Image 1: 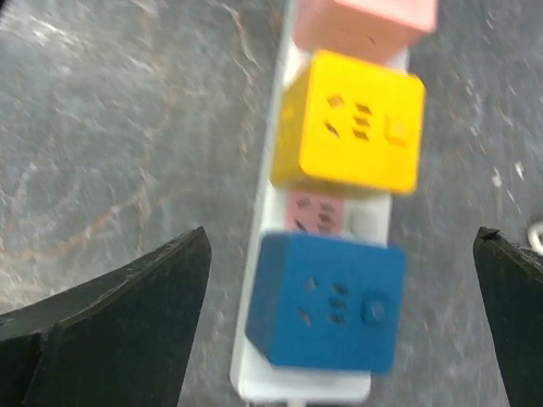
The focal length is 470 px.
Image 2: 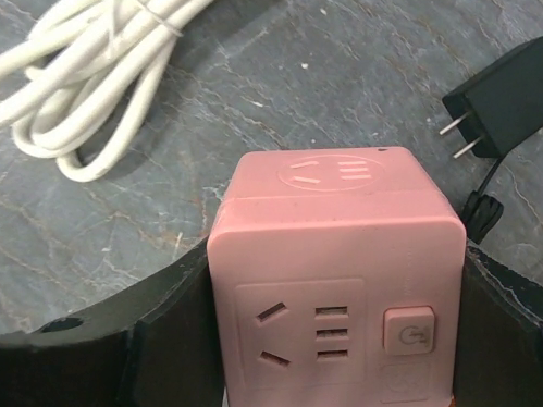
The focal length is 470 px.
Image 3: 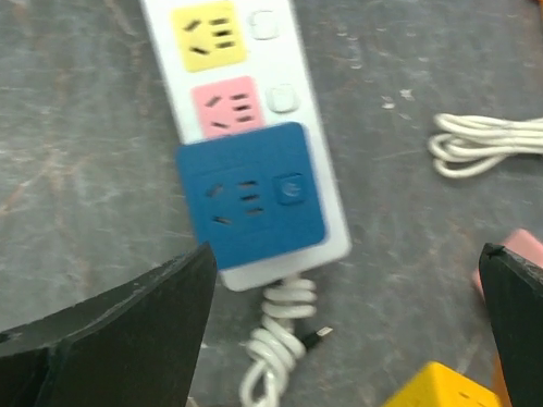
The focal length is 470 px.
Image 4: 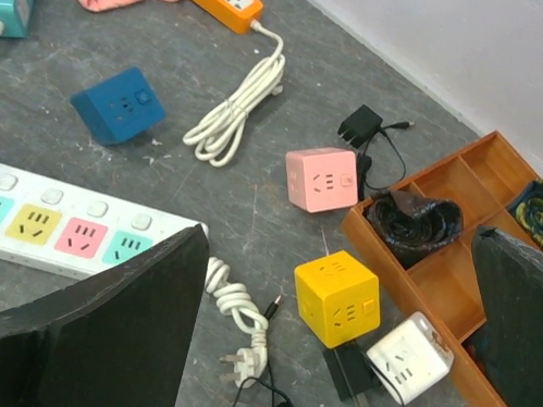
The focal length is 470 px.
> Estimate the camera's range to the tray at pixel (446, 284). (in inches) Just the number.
19.8
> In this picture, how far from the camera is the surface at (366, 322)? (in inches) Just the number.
17.2
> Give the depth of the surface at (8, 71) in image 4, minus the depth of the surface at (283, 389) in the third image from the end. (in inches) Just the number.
17.7
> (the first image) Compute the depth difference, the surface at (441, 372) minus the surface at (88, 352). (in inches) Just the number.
9.2
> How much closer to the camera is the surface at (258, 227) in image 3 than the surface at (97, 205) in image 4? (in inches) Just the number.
9.5
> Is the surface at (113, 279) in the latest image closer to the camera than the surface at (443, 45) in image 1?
yes
